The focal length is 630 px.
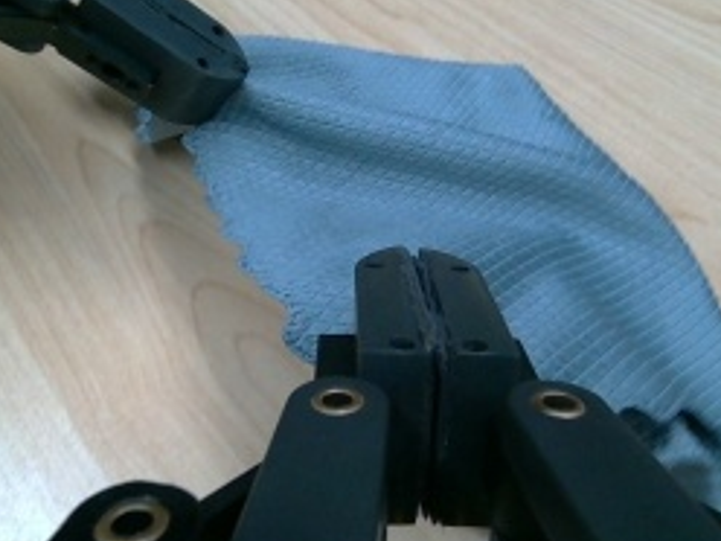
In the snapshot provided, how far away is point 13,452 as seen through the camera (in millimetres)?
153

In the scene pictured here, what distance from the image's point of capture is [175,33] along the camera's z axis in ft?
0.538

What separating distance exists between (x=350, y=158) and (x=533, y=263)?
57 mm

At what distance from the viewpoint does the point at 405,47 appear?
9.50 inches

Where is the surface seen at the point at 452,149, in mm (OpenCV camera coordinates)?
(25, -32, 170)

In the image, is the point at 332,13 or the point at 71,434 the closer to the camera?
the point at 71,434

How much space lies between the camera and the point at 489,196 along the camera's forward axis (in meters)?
0.172

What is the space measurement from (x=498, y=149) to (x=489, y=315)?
95 mm

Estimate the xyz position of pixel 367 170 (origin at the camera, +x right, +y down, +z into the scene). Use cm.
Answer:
(0.2, -2.8, 17.6)

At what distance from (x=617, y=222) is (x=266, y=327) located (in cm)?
9.8

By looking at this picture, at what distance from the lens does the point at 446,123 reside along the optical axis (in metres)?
0.173

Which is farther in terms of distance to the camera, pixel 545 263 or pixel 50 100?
pixel 50 100

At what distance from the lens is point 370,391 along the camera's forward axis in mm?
72

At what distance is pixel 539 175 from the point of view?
0.552ft

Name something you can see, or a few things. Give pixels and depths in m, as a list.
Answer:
- cloth [472, 178]: 0.172 m

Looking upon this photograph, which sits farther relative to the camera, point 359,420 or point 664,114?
point 664,114

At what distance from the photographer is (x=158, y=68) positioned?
16.4cm

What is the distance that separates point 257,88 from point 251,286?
0.055 meters
